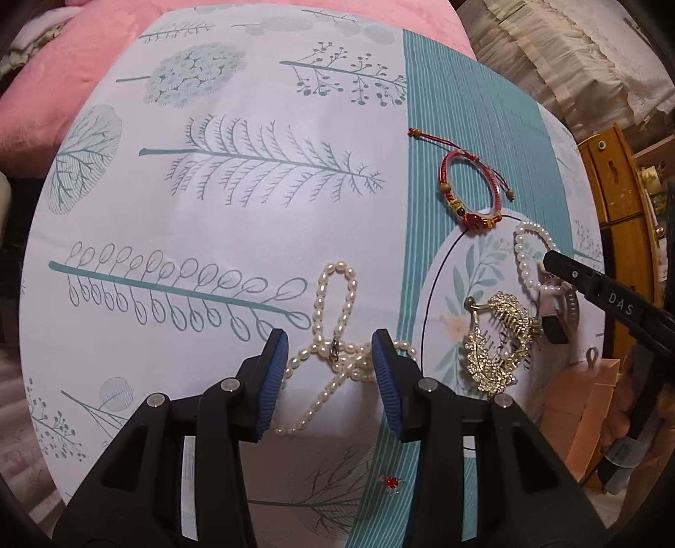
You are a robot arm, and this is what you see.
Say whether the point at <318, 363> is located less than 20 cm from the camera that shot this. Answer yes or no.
yes
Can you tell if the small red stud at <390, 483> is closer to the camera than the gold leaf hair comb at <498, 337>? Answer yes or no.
yes
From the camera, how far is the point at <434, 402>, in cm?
6.7 cm
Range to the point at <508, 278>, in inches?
6.5 in
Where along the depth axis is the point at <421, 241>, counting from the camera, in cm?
15.3 cm
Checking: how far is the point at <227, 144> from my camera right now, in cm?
13.9 cm
